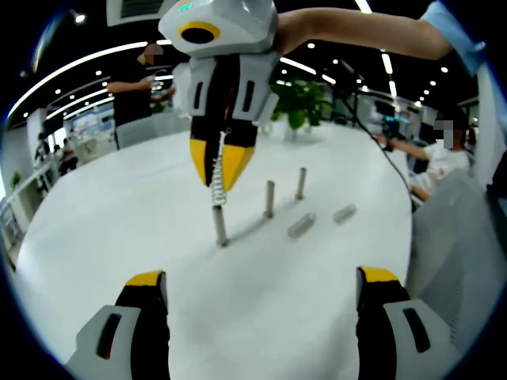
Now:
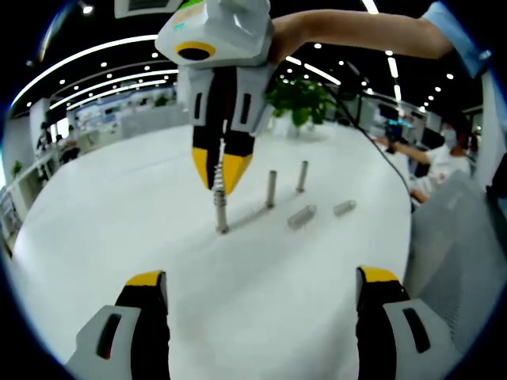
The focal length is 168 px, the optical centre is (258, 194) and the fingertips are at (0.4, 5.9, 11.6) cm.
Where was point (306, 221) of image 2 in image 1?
[306, 230]
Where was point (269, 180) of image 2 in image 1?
[268, 190]
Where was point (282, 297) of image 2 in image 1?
[283, 307]
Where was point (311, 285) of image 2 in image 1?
[311, 293]
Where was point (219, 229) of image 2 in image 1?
[218, 242]
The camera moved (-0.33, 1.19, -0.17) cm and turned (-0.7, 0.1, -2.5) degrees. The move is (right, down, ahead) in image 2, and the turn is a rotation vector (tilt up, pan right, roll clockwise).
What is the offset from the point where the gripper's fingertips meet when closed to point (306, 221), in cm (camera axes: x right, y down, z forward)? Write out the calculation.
Same point in image 1: (306, 230)
Lens distortion: small
Corrected for the turn = (306, 230) rotated by (0.7, -0.1, 2.5) degrees = (304, 230)
Parallax in y = 230 - 221 = 9 px, too small to triangulate
Estimated depth ≈ 23.5 cm
Right of the camera ≈ 7.0 cm
Down from the camera ≈ 4.0 cm
From the fingertips = (right, down, depth) - fingertips = (7.0, 4.0, 23.5) - (0.4, 5.9, 11.6) = (6.6, -1.9, 11.9) cm
Would closing now pinch that exact spot? no
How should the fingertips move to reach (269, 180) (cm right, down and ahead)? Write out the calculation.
Same point in image 1: (268, 190)
Lens distortion: small
Corrected for the turn = (268, 190) rotated by (0.7, -0.1, 2.5) degrees = (268, 188)
Parallax in y = 188 - 180 = 8 px, too small to triangulate
Estimated depth ≈ 23.8 cm
Right of the camera ≈ 1.7 cm
Down from the camera ≈ -1.9 cm
From the fingertips = (right, down, depth) - fingertips = (1.7, -1.9, 23.8) - (0.4, 5.9, 11.6) = (1.3, -7.8, 12.2) cm
Would closing now pinch that exact spot? no
